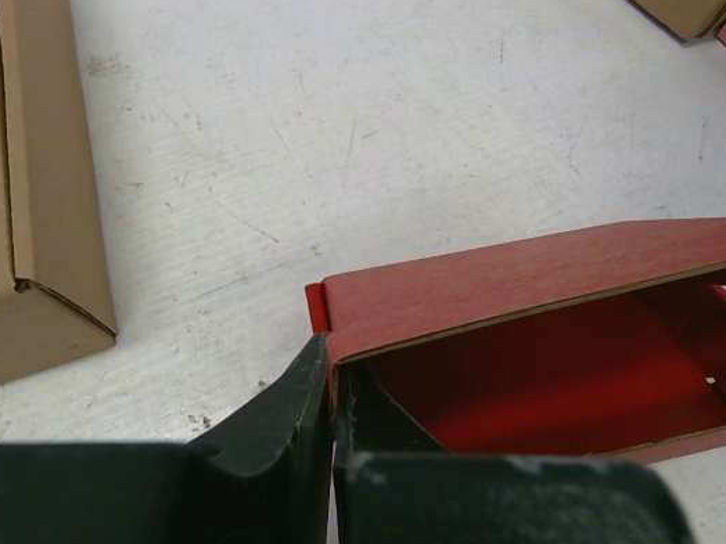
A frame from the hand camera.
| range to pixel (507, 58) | 0.260 m |
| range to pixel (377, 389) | 0.104 m |
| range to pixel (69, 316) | 0.169 m |
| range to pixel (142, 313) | 0.208 m |
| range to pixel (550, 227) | 0.227 m |
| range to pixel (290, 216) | 0.225 m |
